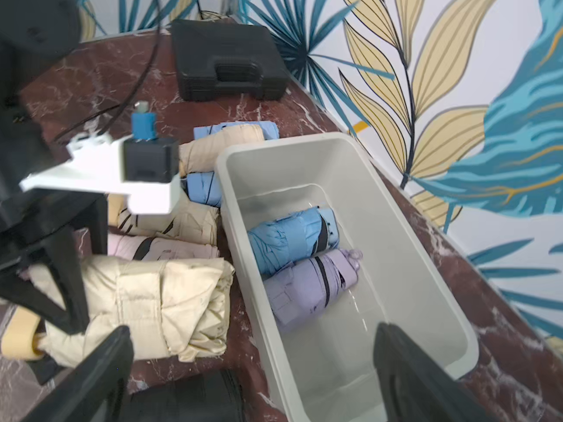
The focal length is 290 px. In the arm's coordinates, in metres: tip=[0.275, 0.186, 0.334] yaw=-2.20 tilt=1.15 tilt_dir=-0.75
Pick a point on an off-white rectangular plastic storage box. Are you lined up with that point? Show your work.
Off-white rectangular plastic storage box: at (278, 177)
Where the gripper would land if lowered vertically: (186, 395)
Gap right in the image ≈ 0.096 m
Gap up in the image ≈ 0.253 m
Image right, in the arm's axes = (cos(yaw), sin(yaw)) = (cos(-2.20), sin(-2.20)) = (-0.589, -0.808)
Image up, in the arm's axes = (-sin(yaw), cos(yaw)) = (0.808, -0.589)
Move = gap right * image right + gap up * image up = 0.096 * (-0.589, -0.808) + 0.253 * (0.808, -0.589) = (0.148, -0.227) m
Goal = tip + move = (0.275, 0.186) + (0.148, -0.227) = (0.423, -0.041) m
Distance to move = sqrt(0.148^2 + (-0.227)^2) = 0.271 m
Lined up (within 0.02 m)? 0.271 >= 0.02, so no
